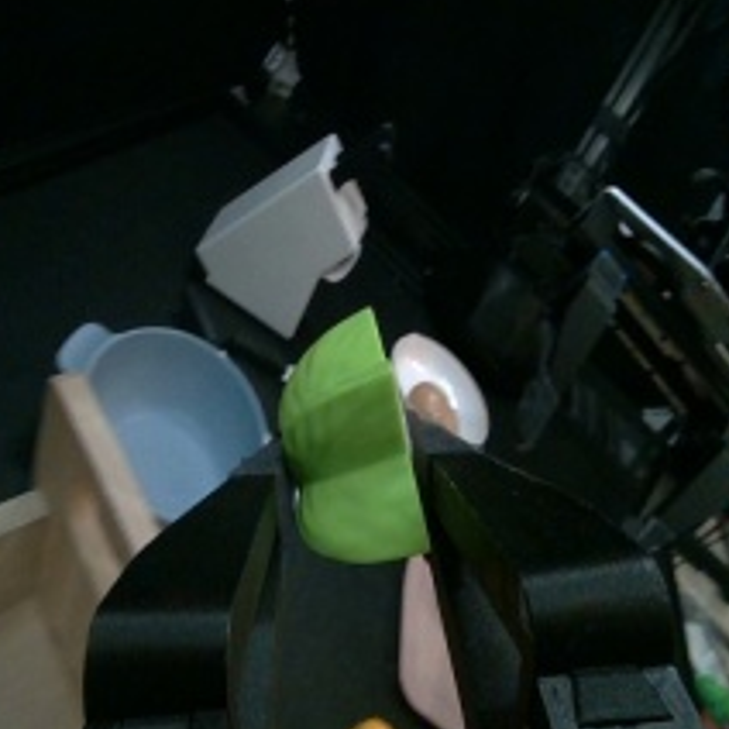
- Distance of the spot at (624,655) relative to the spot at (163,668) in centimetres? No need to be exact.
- 6 centimetres
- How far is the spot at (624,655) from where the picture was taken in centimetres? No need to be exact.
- 7 centimetres
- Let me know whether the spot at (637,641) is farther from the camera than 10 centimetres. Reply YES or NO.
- NO
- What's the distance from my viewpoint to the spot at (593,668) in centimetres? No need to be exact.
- 7 centimetres
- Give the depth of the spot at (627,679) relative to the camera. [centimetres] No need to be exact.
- 7 centimetres
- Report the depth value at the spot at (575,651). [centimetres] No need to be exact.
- 7 centimetres
